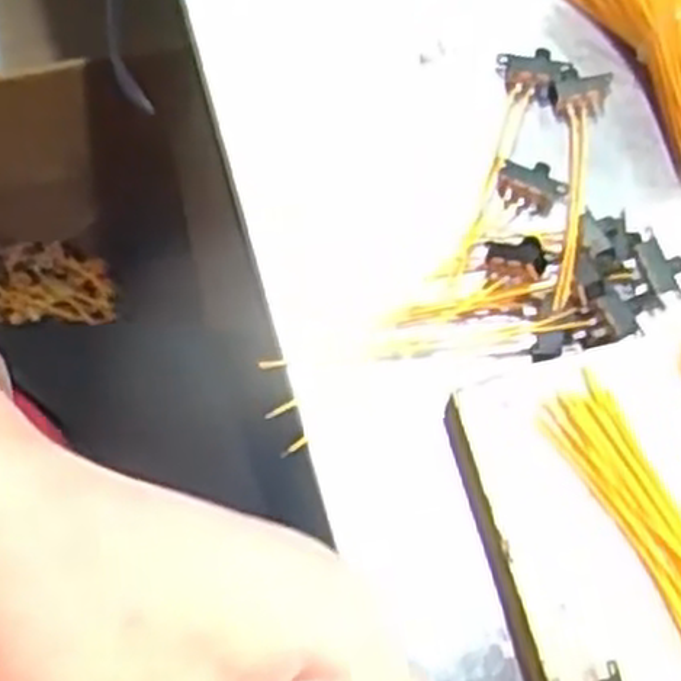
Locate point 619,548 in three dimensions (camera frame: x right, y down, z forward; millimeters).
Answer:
(71, 53, 275)

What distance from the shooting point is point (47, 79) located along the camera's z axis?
2.519ft

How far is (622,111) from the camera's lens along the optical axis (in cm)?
34.3

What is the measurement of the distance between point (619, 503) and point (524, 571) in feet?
0.098

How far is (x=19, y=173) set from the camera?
0.872 meters

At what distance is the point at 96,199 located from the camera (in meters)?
0.931

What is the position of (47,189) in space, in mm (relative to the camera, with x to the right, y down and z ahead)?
(-244, -125, 900)

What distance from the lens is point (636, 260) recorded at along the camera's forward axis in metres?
0.312

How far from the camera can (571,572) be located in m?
0.274

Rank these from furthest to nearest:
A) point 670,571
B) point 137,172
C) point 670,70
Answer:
point 137,172 → point 670,70 → point 670,571

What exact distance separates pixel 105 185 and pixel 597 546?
28.13 inches

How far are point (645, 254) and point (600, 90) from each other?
0.191ft

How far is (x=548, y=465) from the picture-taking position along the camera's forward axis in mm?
282

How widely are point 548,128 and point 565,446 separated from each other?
0.114 m

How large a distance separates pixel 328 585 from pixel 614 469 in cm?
9.9

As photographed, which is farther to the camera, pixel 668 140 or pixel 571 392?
pixel 668 140

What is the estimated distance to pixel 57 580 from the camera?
0.193 metres

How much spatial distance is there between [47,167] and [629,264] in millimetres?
655

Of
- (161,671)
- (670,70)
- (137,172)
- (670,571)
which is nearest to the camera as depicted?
(161,671)

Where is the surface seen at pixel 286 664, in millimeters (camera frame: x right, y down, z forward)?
(-10, 62, 205)

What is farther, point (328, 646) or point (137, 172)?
point (137, 172)

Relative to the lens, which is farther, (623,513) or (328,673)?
(623,513)

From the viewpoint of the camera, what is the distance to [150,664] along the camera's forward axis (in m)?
0.191
